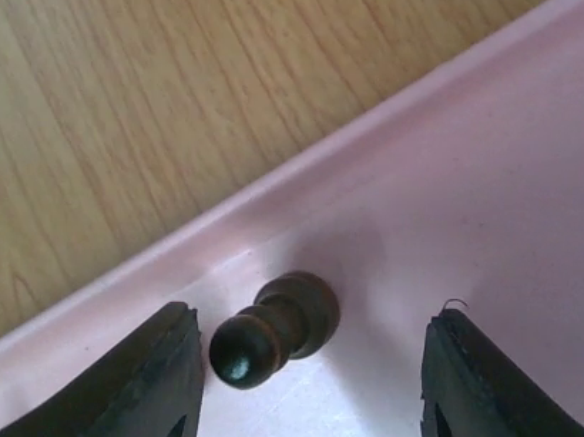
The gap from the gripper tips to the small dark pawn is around 5 mm.
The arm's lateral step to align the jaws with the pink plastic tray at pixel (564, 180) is 41 mm to the right.
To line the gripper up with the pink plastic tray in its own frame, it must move 26 mm up.
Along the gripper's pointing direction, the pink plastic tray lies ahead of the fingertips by 10 mm.
